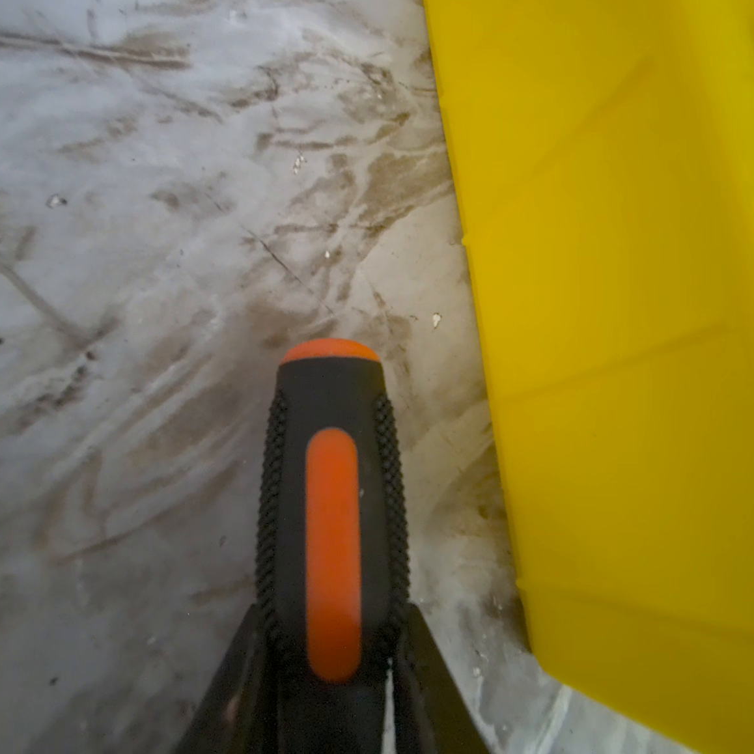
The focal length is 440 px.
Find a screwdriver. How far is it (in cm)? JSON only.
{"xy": [335, 514], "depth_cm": 7.9}
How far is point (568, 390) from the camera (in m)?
0.096
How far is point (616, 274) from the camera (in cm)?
8.1
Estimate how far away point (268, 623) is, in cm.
7.8
